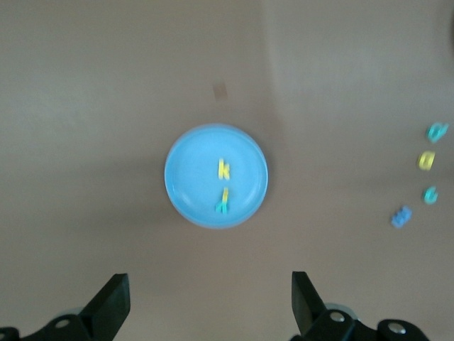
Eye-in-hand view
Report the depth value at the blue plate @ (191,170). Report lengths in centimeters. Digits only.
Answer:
54.4
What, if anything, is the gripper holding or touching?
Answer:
The gripper does not appear to be holding or touching anything.
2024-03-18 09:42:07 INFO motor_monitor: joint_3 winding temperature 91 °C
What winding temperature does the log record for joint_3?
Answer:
91 °C
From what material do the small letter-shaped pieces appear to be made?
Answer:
They appear to be made of plastic or foam.
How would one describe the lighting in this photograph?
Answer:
Rather dim and soft
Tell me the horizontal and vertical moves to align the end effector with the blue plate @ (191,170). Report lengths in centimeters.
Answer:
6.4 to the left, then 3.4 up
